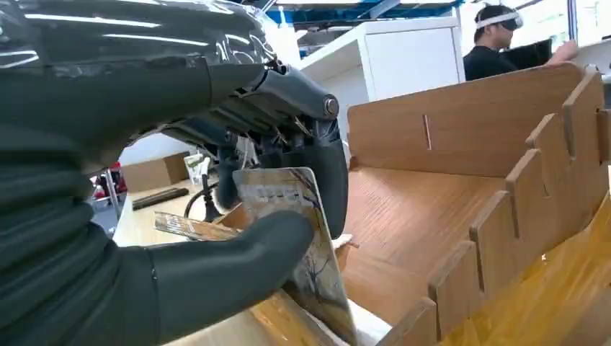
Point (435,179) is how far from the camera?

around 20.6 cm

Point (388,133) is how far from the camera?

around 23.9 cm

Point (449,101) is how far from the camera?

around 18.0 cm

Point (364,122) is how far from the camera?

around 26.2 cm

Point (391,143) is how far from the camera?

around 24.1 cm

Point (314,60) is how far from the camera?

around 54.6 cm

